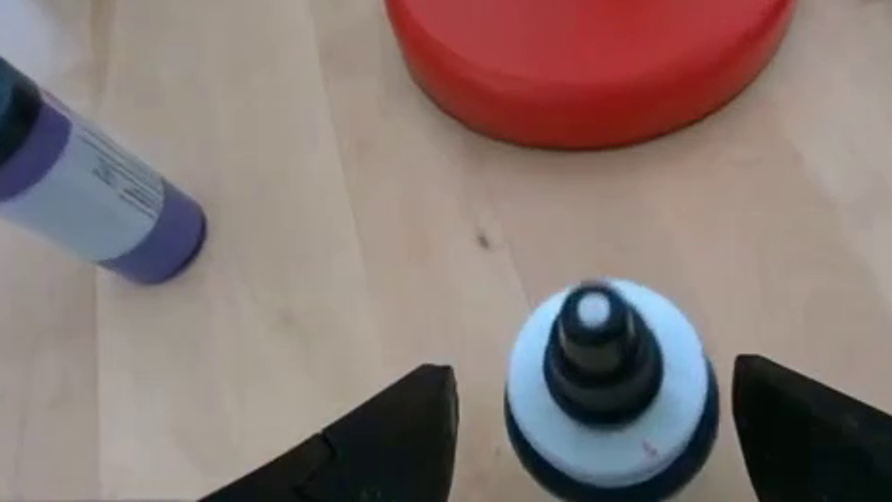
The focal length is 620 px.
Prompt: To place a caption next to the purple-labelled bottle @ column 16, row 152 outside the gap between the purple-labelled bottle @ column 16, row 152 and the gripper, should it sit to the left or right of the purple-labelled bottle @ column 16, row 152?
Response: Left.

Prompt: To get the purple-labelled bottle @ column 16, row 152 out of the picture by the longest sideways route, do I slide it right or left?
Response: Right.

